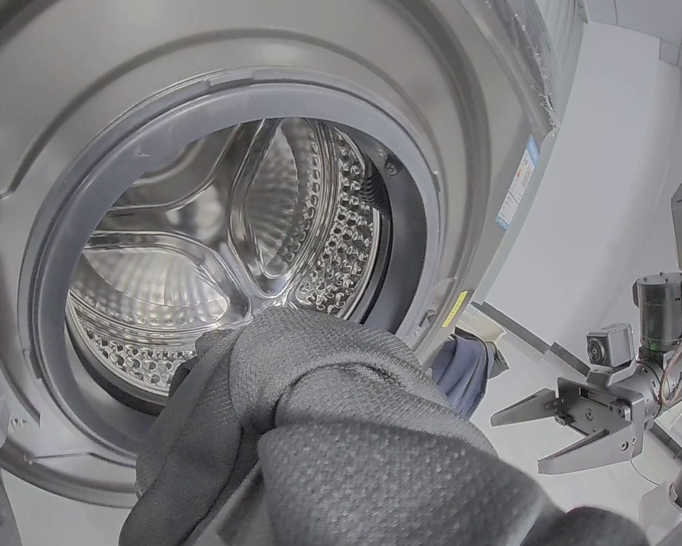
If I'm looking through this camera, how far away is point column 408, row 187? In camera coordinates, point column 408, row 187 has a depth of 21.2 centimeters.
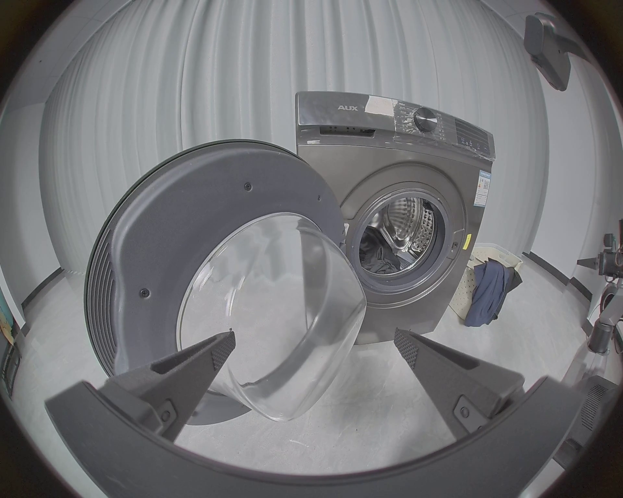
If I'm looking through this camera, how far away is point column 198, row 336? In camera coordinates, point column 198, row 336 has a depth of 13.4 centimeters.
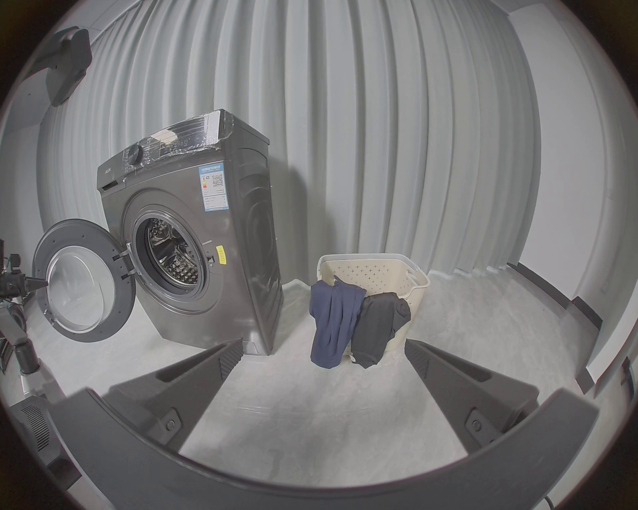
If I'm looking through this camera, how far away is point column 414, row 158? In camera coordinates, point column 414, row 158 has a depth of 79.6 centimeters.
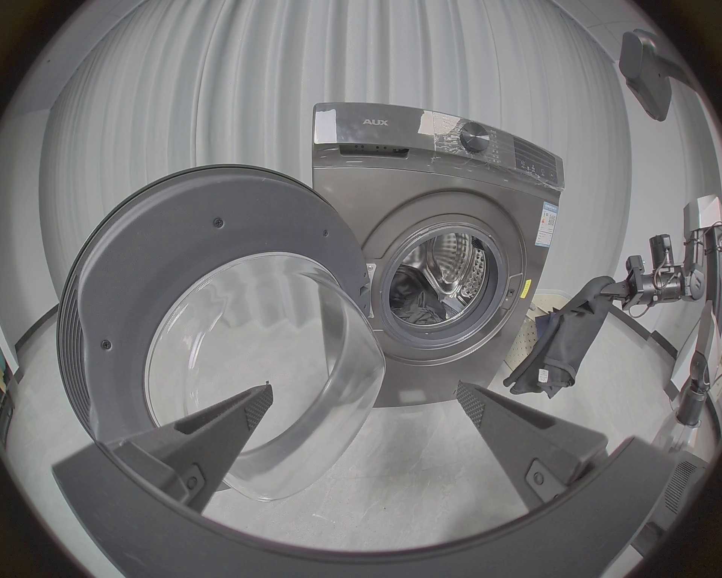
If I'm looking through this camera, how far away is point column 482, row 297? In camera coordinates, point column 482, row 297 has a depth of 49.0 centimeters.
